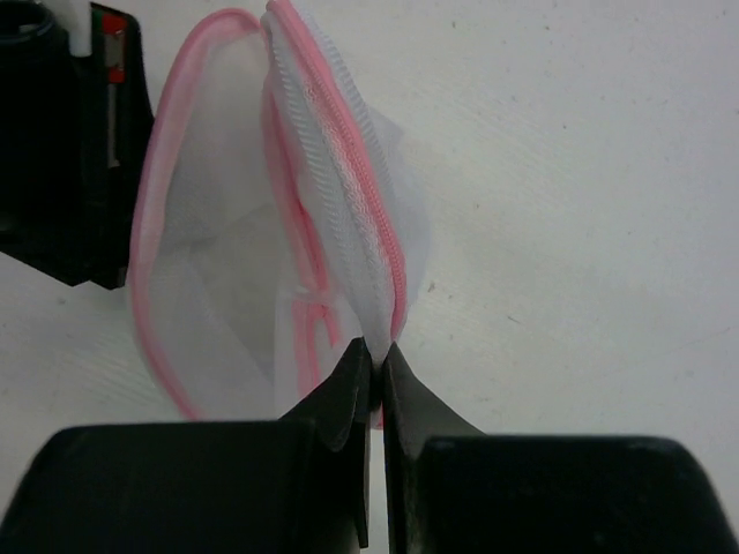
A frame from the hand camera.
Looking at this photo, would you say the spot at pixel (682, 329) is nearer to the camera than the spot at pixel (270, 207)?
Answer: nope
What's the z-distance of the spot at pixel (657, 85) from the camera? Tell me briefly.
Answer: The depth of the spot at pixel (657, 85) is 0.352 meters.
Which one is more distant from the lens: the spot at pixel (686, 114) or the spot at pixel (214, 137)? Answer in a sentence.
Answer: When the spot at pixel (686, 114) and the spot at pixel (214, 137) are compared by camera distance, the farther is the spot at pixel (686, 114).
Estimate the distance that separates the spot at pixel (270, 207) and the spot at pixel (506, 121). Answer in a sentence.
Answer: The Euclidean distance from the spot at pixel (270, 207) to the spot at pixel (506, 121) measures 0.176 meters.
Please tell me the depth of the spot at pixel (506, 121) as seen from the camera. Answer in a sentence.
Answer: Along the camera's viewing axis, the spot at pixel (506, 121) is 0.321 meters out.
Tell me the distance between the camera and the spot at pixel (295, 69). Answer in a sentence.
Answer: From where the picture was taken, the spot at pixel (295, 69) is about 0.119 meters away.
